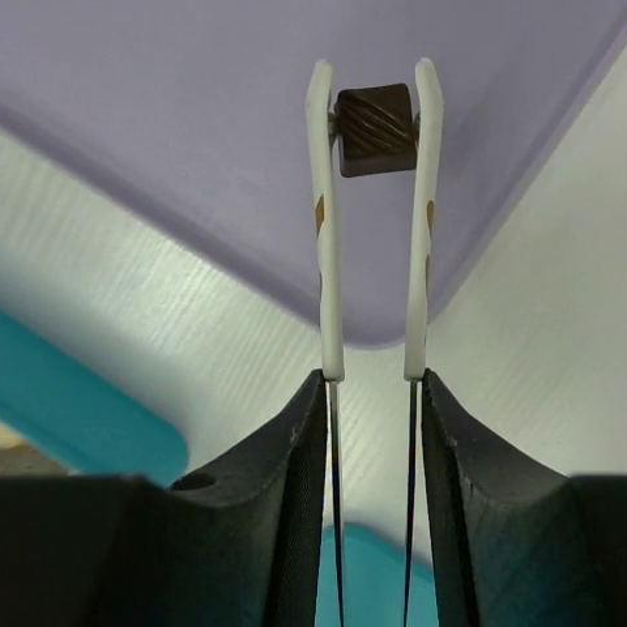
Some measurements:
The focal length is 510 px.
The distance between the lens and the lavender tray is 228 millimeters.
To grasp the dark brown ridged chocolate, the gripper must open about 23 millimeters.
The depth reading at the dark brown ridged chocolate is 159 millimeters.
